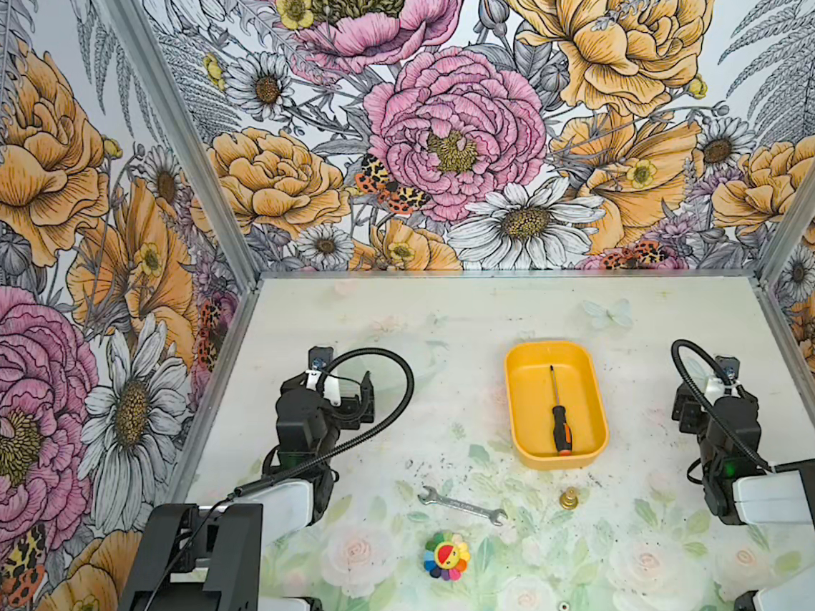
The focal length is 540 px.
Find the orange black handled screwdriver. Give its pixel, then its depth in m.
(563, 438), 0.945 m
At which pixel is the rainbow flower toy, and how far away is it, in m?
(445, 551), 0.834 m
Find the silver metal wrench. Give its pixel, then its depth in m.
(432, 498), 0.904 m
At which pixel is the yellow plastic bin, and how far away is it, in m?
(579, 381), 1.056 m
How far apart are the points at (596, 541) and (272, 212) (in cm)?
90.3
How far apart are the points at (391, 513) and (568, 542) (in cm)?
28.9
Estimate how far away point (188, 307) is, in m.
1.03
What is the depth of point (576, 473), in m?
0.94
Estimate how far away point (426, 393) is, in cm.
104.2
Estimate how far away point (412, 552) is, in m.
0.85
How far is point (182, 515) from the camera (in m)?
0.47
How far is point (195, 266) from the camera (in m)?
1.06
